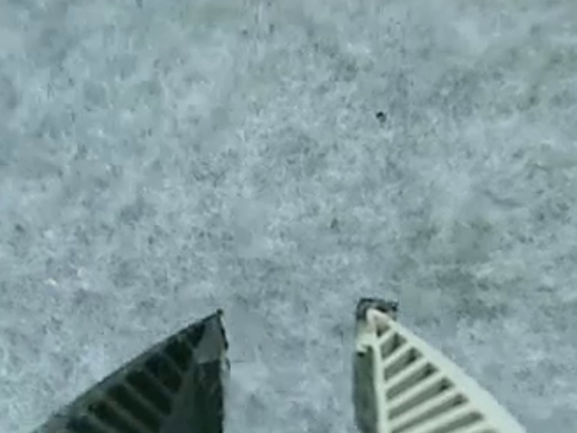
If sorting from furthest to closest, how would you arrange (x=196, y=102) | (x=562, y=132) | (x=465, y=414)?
(x=196, y=102) → (x=562, y=132) → (x=465, y=414)

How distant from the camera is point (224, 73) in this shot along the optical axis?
0.545 feet

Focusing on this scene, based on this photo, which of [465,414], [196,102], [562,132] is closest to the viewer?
[465,414]

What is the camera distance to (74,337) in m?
0.163

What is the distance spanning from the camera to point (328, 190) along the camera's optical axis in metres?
0.155

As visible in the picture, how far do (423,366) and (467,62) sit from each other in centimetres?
6.7

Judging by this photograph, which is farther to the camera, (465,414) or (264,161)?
(264,161)

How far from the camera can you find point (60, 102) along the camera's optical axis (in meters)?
0.176

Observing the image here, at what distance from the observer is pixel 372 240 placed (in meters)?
0.151

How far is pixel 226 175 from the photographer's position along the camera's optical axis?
0.161 meters

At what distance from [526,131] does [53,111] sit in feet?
0.329

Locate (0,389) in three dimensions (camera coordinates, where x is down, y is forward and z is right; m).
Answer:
(0.037, 0.165, -0.061)

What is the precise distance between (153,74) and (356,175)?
0.050 meters

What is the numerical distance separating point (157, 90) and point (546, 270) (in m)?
0.086

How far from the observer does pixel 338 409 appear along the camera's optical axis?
0.146 metres

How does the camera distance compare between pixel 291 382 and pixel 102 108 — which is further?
pixel 102 108

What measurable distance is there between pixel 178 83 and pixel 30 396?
2.87 inches

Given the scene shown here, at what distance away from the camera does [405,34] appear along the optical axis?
0.158 metres

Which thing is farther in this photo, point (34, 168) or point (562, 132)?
point (34, 168)

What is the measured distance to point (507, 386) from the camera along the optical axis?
0.139 m

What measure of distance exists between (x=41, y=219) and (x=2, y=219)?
10mm

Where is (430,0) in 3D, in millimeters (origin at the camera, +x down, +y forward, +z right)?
(-42, 158, 28)

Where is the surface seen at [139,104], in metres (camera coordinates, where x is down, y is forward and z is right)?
(-0.024, 0.170, -0.032)
